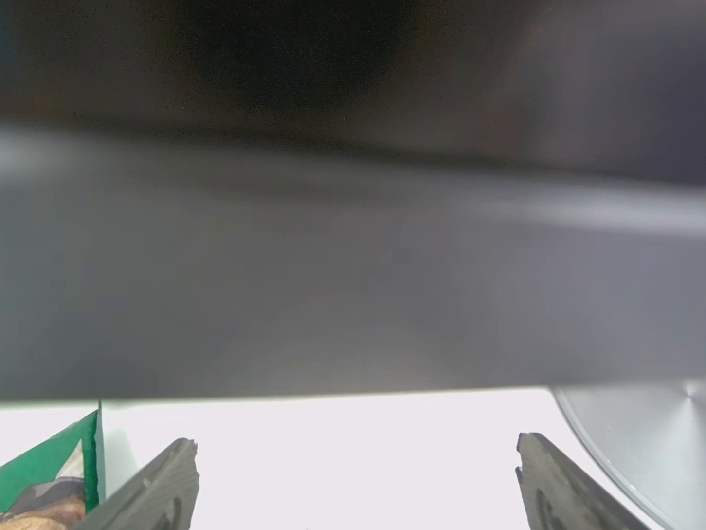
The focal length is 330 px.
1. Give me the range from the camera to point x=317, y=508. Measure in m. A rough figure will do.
0.18 m
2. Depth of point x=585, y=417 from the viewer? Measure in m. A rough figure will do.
0.23 m
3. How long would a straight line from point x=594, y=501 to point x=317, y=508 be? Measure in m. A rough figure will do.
0.15 m
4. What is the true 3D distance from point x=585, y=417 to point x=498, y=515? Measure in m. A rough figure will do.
0.09 m
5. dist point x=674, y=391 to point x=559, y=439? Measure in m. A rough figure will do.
0.11 m
